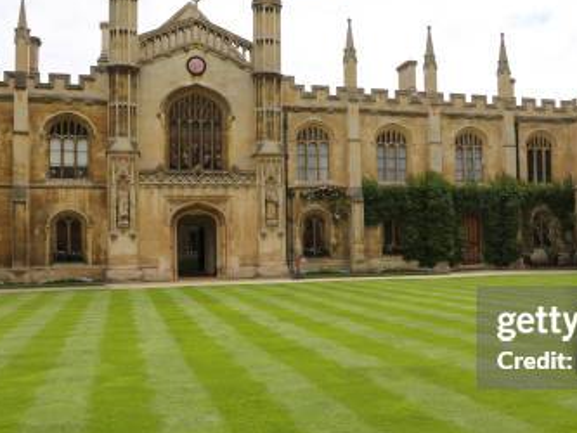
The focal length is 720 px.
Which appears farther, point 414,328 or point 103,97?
point 103,97

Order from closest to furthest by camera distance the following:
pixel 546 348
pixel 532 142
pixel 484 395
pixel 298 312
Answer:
pixel 484 395 → pixel 546 348 → pixel 298 312 → pixel 532 142

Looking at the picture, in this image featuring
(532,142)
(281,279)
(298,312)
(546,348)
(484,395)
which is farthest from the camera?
(532,142)

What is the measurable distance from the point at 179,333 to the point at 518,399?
25.0 feet

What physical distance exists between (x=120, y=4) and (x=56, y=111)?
5.81 metres

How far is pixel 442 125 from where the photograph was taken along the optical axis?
128 ft

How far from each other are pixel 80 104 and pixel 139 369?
27.6m

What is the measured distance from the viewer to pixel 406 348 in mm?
10679

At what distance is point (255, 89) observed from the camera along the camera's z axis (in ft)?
117

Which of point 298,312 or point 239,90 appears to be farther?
point 239,90

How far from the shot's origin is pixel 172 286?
2898 cm

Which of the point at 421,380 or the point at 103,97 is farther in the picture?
the point at 103,97

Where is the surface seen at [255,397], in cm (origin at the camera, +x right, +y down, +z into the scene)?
(-35, 200, 802)

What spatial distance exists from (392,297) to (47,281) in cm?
1982

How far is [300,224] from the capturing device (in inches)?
1437

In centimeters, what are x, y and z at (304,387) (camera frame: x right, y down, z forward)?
(19, 199, 841)

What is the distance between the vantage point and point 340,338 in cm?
1202

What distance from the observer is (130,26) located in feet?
113

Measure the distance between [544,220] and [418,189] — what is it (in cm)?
801

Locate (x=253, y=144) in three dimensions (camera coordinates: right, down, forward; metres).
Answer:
(-1.65, -3.53, 35.84)

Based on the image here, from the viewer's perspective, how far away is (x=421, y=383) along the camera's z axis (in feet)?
27.2

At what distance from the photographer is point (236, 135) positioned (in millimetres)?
35858

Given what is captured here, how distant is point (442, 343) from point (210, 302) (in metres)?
10.5
